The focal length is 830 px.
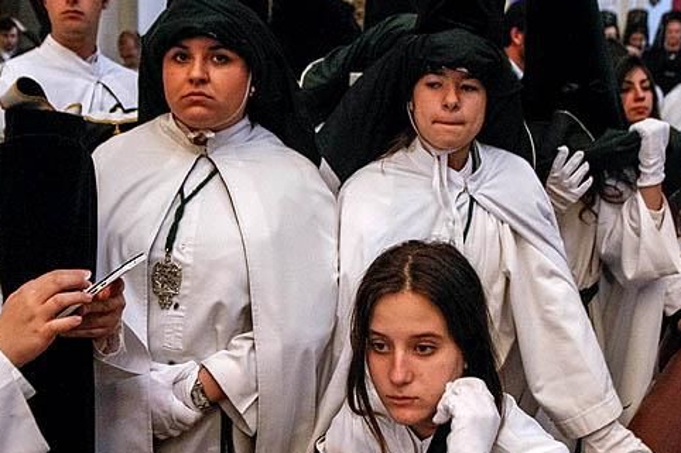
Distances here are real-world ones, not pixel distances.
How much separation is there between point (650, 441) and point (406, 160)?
96 centimetres

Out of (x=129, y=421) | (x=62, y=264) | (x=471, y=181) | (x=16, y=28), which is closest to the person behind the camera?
(x=62, y=264)

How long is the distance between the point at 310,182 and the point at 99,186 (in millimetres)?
533

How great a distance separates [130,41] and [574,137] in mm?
6407

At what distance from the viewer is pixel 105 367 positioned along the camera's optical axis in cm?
183

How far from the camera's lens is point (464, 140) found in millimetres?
2267

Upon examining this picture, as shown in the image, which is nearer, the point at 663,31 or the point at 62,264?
the point at 62,264

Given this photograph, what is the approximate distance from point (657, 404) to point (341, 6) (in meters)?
2.25

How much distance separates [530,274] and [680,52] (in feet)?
21.0

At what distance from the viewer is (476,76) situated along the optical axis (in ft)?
7.34

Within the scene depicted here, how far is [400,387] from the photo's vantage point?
163 cm

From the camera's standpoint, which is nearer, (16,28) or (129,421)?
(129,421)

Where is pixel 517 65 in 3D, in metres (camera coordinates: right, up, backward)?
(0.90, 0.83, -4.25)

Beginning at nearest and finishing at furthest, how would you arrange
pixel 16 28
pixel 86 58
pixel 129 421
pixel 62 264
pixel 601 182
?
pixel 62 264 → pixel 129 421 → pixel 601 182 → pixel 86 58 → pixel 16 28

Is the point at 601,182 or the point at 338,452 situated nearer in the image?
the point at 338,452

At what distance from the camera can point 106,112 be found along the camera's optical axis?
3.59 m

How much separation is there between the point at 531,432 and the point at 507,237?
0.76m

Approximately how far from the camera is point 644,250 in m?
2.89

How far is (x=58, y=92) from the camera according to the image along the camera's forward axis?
3.53 metres

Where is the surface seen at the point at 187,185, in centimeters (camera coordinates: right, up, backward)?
(-38, 10, -204)

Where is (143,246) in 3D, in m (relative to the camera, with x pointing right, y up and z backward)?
(-0.48, -0.05, -1.98)

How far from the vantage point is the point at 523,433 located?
1.65 m

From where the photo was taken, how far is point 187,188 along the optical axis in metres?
2.04
